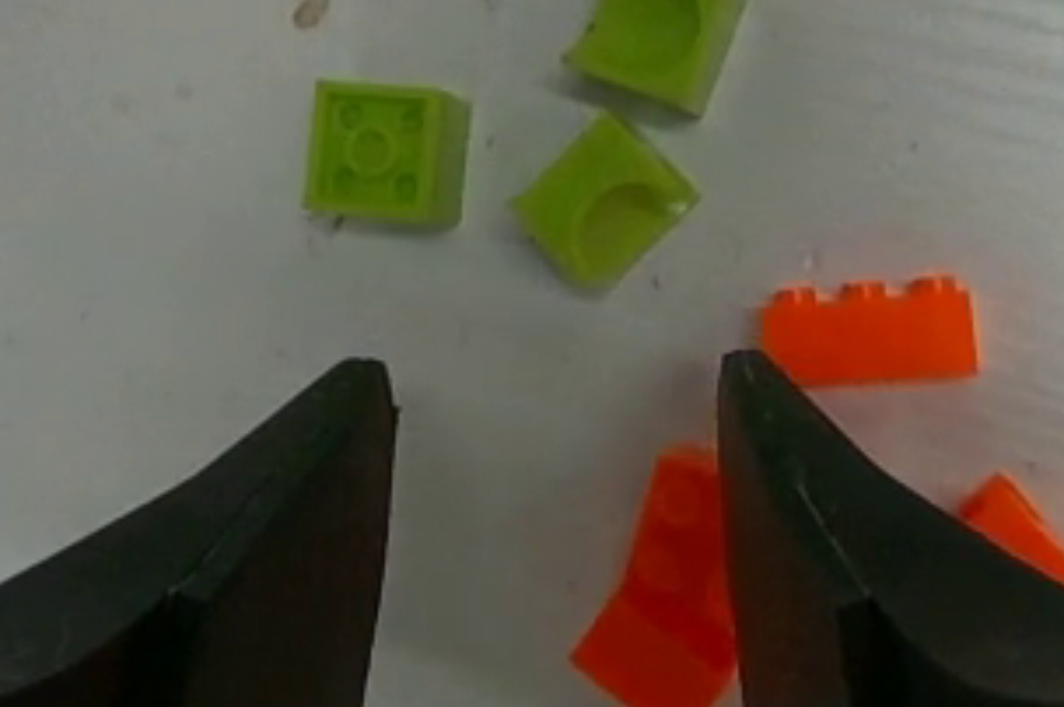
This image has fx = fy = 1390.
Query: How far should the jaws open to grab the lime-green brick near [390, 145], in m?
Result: 0.019
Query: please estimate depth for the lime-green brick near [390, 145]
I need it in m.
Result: 0.164
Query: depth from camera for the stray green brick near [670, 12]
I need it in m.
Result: 0.161
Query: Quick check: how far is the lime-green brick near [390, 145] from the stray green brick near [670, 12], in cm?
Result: 3.7
